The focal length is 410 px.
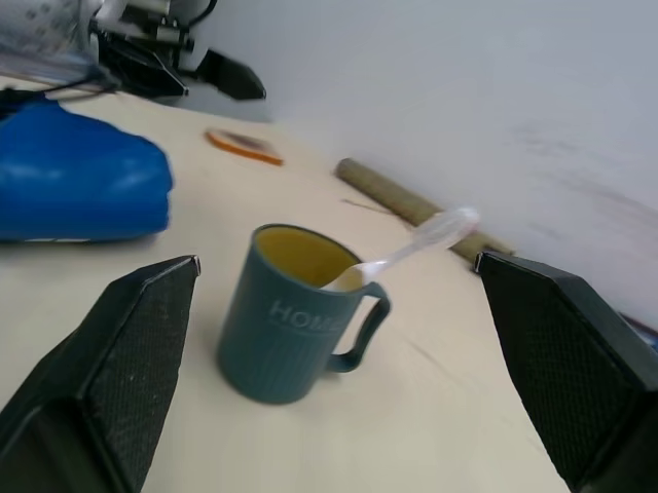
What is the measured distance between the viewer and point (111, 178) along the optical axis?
0.974 feet

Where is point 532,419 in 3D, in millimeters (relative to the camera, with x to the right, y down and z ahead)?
(40, 34, 77)

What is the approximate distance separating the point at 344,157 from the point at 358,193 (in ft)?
0.396

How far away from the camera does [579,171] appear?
0.675 meters

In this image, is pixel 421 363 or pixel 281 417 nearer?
pixel 281 417

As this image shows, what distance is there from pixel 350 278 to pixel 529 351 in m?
0.154

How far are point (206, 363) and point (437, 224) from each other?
6.46 inches

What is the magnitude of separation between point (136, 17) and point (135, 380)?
0.314 m

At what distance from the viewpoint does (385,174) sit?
84.5cm

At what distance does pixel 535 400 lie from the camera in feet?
0.249

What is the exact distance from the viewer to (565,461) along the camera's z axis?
0.068m

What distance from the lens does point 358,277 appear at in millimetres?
225

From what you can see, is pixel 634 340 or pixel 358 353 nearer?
pixel 634 340

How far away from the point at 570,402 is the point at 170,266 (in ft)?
0.261

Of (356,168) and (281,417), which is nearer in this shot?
(281,417)

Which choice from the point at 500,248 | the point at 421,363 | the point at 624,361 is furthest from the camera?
the point at 500,248

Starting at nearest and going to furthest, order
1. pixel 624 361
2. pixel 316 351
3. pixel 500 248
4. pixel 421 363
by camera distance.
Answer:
pixel 624 361
pixel 316 351
pixel 421 363
pixel 500 248

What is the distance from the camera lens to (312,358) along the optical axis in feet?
0.776

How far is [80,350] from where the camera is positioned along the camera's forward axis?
6.0 cm

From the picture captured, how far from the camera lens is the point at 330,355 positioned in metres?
0.255

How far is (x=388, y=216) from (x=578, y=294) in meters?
0.700

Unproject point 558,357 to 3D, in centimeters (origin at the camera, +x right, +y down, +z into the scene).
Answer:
(4.1, 2.0, 7.0)

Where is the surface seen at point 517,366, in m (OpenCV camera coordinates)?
(0.040, 0.025, 0.082)
